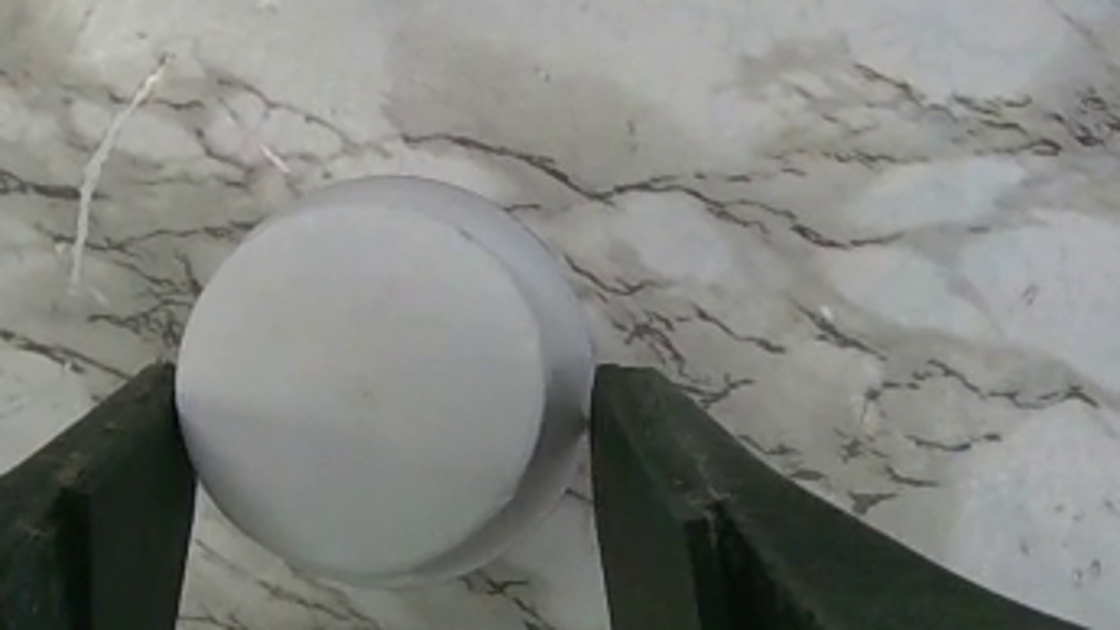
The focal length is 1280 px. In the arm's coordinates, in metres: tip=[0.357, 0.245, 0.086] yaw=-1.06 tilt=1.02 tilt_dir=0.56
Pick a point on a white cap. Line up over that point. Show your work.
White cap: pixel (387, 355)
Going straight down, the gripper lands at: (395, 390)
Error right in the picture: about 0.002 m
Error up in the picture: about 0.003 m
Picture right, in the arm's axes = (cos(yaw), sin(yaw)) = (cos(-1.06), sin(-1.06)) = (0.489, -0.872)
Picture up, in the arm's axes = (-sin(yaw), cos(yaw)) = (0.872, 0.489)
Move = error right * picture right + error up * picture up = 0.002 * (0.489, -0.872) + 0.003 * (0.872, 0.489) = (0.004, 0.000) m
Target = tip + move = (0.357, 0.245) + (0.004, 0.000) = (0.361, 0.245) m
Distance to move = sqrt(0.004^2 + 0.000^2) = 0.004 m
Lined up to begin with (within 0.02 m)? 0.004 < 0.02, so yes
